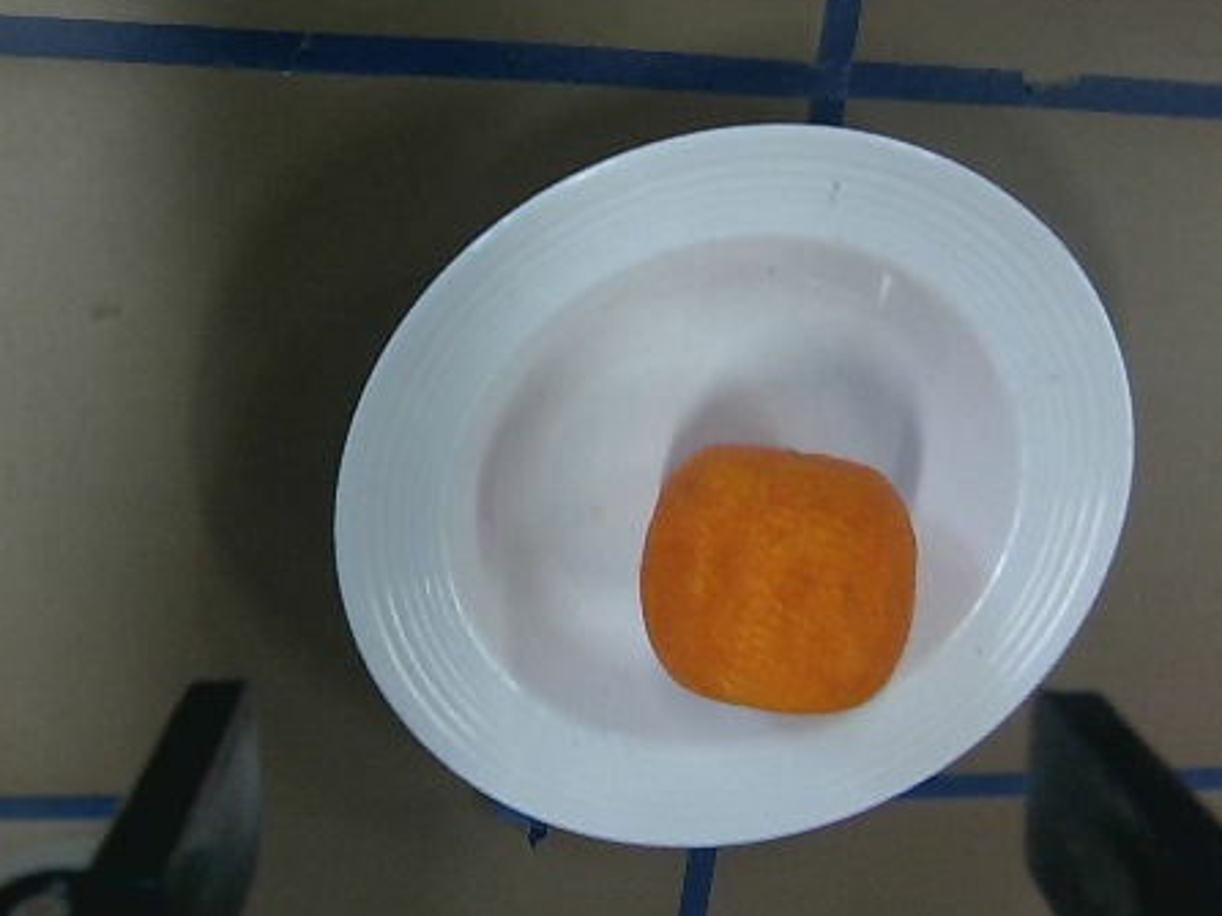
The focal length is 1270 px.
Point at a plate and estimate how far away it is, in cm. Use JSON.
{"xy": [810, 288], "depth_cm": 33.9}
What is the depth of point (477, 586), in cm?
35.2
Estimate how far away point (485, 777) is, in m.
0.363
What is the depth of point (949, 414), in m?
0.360
